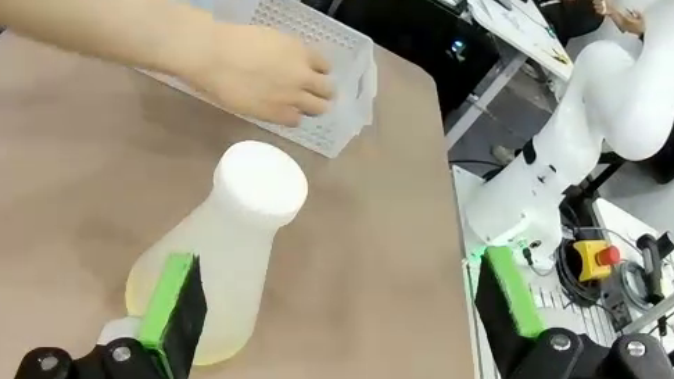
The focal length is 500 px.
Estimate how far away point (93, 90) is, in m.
0.474
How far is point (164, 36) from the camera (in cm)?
33.8
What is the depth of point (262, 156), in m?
0.281
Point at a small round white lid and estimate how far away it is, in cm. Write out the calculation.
Pixel: (257, 175)
Endpoints: (225, 154), (301, 205)
Size in pixels = sqrt((301 - 225)^2 + (205 - 154)^2) = 92 px
Real size ≈ 5.0 cm
Distance = focal length * real size / size in pixels = 500 * 5.0 / 92 = 27.2 cm
